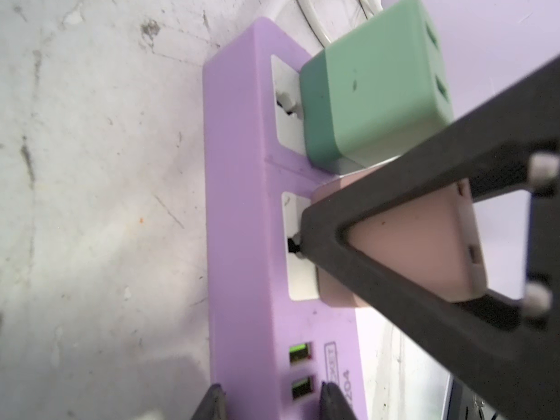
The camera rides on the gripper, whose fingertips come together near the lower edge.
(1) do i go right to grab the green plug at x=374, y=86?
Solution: Yes
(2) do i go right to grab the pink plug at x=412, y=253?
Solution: Yes
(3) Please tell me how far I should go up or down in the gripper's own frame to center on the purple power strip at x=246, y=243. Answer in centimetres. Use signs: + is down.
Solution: -4.0
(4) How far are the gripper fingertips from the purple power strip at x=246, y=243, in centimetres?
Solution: 4.7
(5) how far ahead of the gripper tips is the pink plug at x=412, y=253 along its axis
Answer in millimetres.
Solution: 12
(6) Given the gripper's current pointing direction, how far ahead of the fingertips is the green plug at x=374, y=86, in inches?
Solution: 1.6
